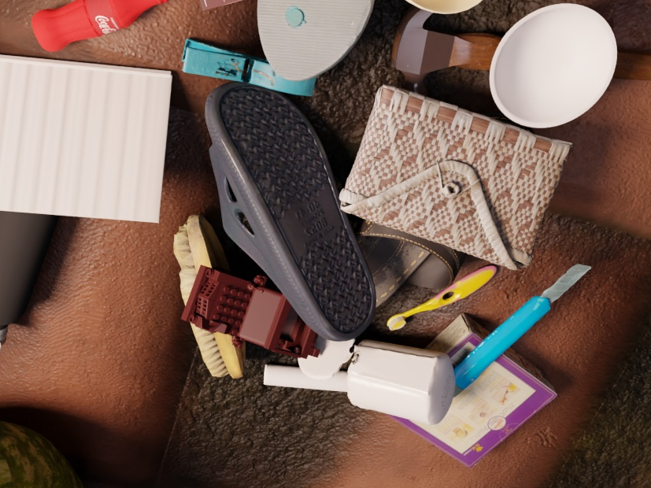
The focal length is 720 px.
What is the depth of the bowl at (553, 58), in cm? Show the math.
Endpoints: (489, 68), (616, 67)
Real span ≈ 11.2 cm
Span in the image = √((616 - 489)² + (68 - 67)²) = 127 px
Distance from the camera = focal length × real span / span in the image = 720 × 11.2 / 127 = 63.5 cm
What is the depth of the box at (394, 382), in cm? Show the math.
Endpoints: (347, 369), (453, 395)
Real span ≈ 11.9 cm
Span in the image = √((453 - 347)² + (395 - 369)²) = 109 px
Distance from the camera = focal length × real span / span in the image = 720 × 11.9 / 109 = 78.6 cm
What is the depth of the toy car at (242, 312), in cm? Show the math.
Endpoints: (185, 306), (320, 349)
Real span ≈ 14.2 cm
Span in the image = √((320 - 185)² + (349 - 306)²) = 142 px
Distance from the camera = focal length × real span / span in the image = 720 × 14.2 / 142 = 72.0 cm
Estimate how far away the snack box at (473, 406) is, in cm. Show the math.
Endpoints: (427, 345), (527, 420)
Real span ≈ 14.6 cm
Span in the image = √((527 - 427)² + (420 - 345)²) = 125 px
Distance from the camera = focal length × real span / span in the image = 720 × 14.6 / 125 = 84.1 cm
